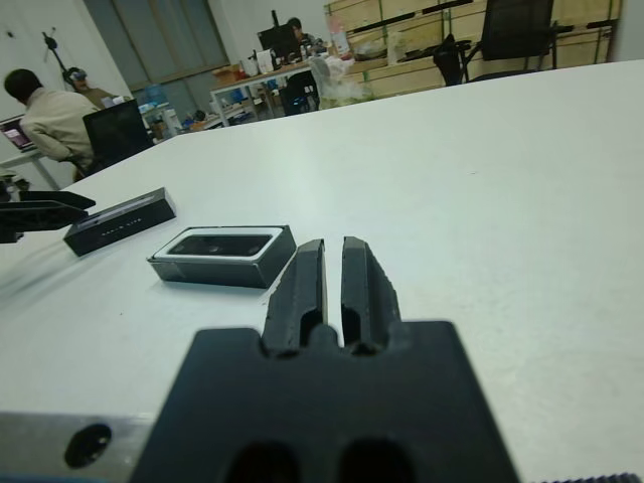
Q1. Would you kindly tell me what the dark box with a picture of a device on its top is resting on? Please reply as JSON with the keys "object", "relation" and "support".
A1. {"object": "dark box with a device pictured on top", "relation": "on", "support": "white table"}

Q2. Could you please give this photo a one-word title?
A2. Workspace

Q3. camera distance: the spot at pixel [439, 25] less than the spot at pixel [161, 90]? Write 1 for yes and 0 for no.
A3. 1

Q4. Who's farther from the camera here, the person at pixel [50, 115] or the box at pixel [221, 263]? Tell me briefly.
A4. The person, by depth.

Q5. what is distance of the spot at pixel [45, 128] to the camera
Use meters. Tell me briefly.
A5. 1.75 m.

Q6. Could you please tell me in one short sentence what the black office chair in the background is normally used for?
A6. It is normally used for sitting on, often at a desk.

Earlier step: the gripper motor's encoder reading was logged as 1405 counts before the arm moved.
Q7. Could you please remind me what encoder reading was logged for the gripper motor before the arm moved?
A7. 1405 counts

